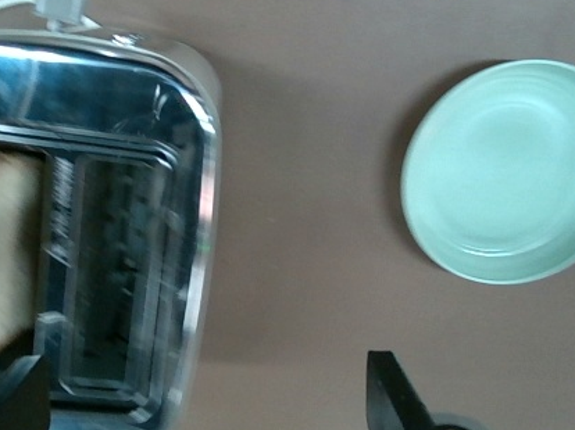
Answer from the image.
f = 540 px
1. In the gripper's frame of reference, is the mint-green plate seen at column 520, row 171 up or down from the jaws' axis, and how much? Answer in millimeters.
28 millimeters up
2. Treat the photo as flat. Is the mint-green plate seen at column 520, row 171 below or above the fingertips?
above
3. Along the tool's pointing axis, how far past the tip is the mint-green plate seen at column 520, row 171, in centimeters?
30.8 centimeters
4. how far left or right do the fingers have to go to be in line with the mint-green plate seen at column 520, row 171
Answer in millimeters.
251 millimeters right
